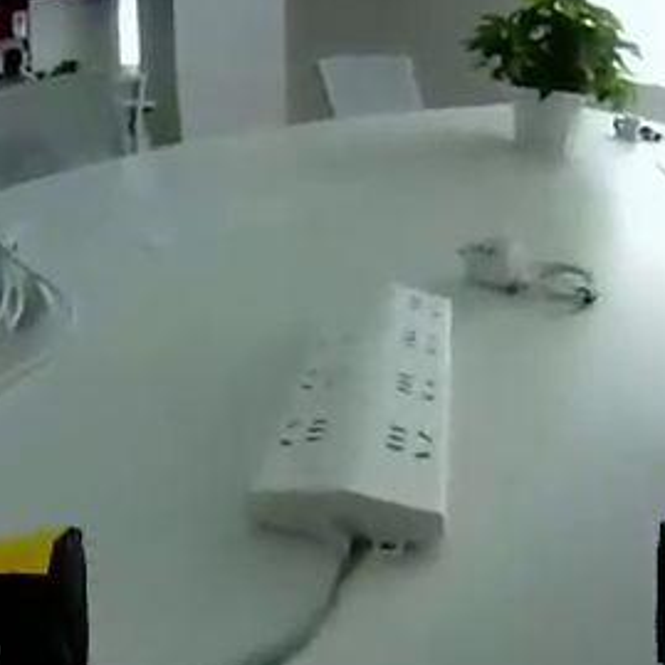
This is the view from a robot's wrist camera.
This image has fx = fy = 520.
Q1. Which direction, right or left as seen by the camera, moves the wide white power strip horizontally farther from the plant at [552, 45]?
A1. left

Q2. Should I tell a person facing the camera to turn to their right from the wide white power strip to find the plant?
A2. no

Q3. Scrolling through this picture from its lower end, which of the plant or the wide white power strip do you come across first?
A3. the wide white power strip

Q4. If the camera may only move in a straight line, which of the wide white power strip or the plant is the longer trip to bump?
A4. the plant

